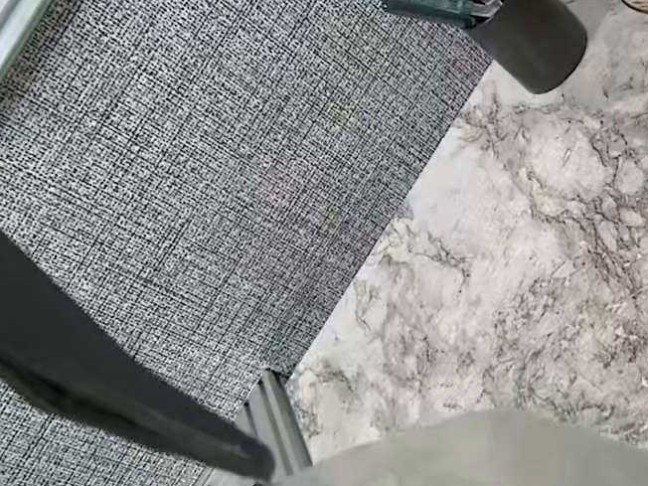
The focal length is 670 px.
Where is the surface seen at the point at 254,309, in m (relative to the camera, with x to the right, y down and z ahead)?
(-0.069, 0.071, 0.833)

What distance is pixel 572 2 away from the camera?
640 mm

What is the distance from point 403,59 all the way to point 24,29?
1.187 feet

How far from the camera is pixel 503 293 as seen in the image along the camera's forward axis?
546 millimetres

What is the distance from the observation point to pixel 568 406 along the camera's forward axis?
1.431ft

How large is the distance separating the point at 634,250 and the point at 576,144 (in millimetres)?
135

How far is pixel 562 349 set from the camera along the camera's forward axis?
0.463 m

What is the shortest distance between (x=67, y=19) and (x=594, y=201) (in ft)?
1.670

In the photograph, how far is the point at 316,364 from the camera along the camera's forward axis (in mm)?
769

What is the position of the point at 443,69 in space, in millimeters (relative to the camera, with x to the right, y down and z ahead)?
(149, -196, 786)

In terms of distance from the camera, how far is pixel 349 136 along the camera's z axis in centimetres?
79.0

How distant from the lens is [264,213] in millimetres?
798

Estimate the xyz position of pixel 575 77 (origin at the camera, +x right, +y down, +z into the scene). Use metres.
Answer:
(0.238, -0.147, 0.586)

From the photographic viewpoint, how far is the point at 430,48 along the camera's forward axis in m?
0.775

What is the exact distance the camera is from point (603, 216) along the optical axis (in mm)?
482
